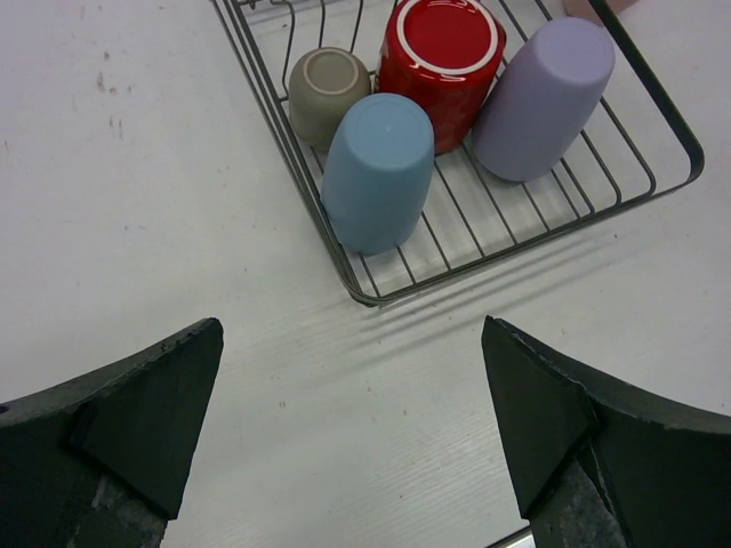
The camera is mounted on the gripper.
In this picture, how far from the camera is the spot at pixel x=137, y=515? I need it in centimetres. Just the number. 10.3
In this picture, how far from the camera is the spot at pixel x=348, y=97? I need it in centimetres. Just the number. 31.8
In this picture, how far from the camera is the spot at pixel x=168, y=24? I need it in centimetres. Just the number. 41.2
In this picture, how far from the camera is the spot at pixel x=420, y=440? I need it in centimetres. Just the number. 33.0
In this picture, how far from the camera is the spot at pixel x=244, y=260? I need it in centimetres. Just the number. 35.7
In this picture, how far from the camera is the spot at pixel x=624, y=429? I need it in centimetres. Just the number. 6.9
